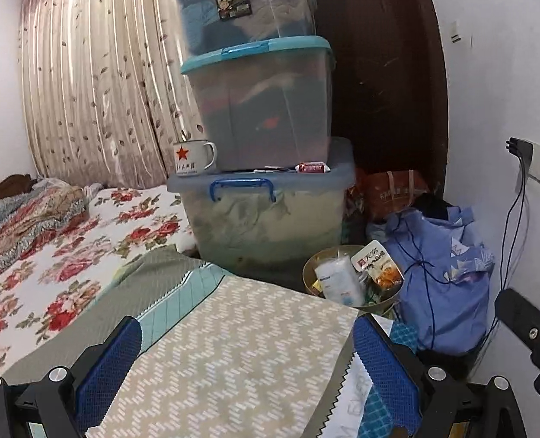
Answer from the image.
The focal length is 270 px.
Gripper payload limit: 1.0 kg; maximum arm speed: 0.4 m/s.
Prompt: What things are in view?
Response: bed, curtain, mug, plastic bins, basket, cloth, cable

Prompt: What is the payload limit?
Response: The payload limit is 1.0 kg.

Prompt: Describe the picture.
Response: A bedroom with patterned bedding, stacked plastic storage bins with a mug on a ledge, a basket of items and a blue cloth near the wall, and gripper parts at the edges.

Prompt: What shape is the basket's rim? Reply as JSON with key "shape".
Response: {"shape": "round"}

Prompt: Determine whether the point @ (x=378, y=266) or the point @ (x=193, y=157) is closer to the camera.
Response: point @ (x=378, y=266)

